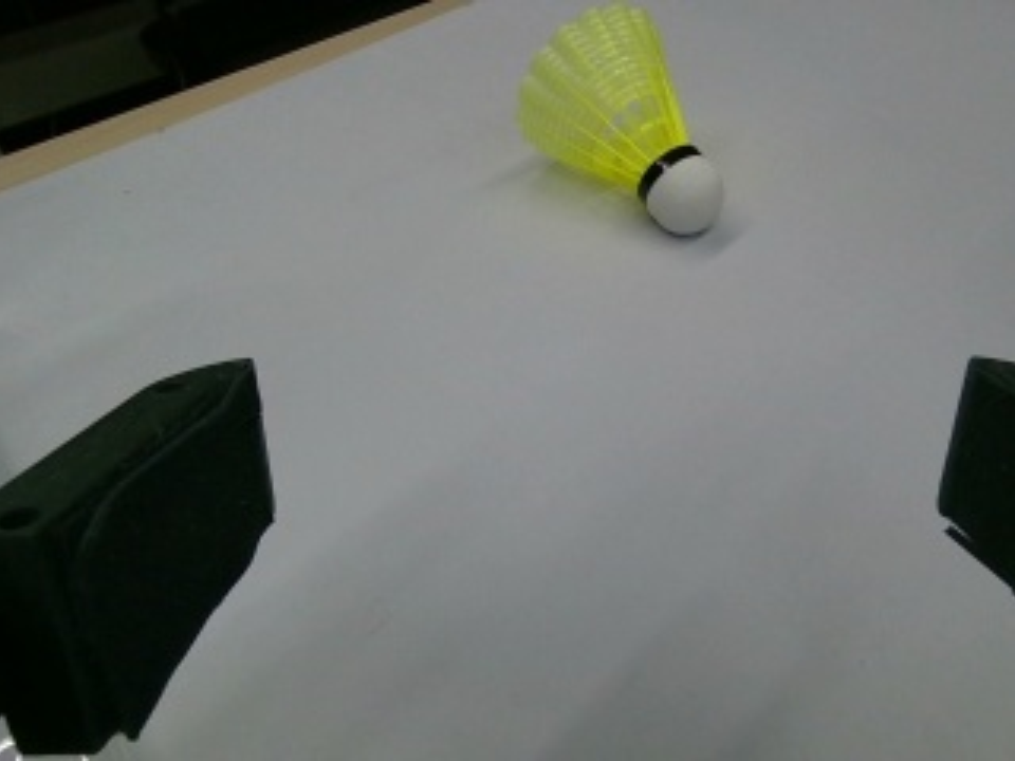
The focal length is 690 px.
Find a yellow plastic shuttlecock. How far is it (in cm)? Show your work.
Location: (597, 115)
Endpoints: (557, 158), (676, 107)
Apparent size = √((676 − 557)² + (158 − 107)²) = 129 px
True size ≈ 4.8 cm
Distance = focal length × true size / apparent size = 690 × 4.8 / 129 = 25.7 cm
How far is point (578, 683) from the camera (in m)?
0.136
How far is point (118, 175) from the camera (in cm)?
30.1
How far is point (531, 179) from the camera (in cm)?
27.8
